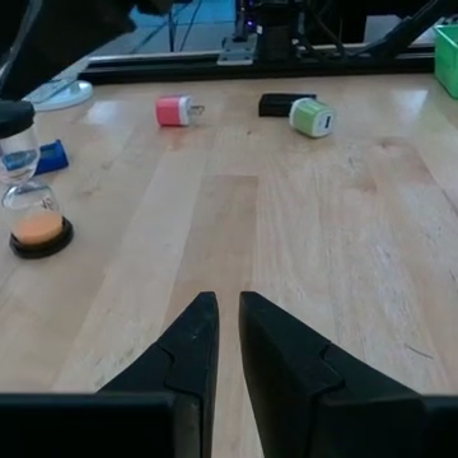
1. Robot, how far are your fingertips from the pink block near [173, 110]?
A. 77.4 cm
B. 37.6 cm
B
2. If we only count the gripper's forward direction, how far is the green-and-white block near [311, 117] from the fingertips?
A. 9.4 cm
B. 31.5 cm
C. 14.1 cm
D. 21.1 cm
B
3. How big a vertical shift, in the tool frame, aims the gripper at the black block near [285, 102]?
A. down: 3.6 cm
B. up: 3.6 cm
B
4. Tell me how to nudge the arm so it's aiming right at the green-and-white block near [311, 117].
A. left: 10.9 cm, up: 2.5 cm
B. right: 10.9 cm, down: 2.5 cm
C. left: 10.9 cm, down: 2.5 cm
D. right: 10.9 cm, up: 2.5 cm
D
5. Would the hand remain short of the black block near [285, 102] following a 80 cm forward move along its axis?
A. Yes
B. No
B
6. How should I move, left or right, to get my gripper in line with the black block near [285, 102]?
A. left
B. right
B
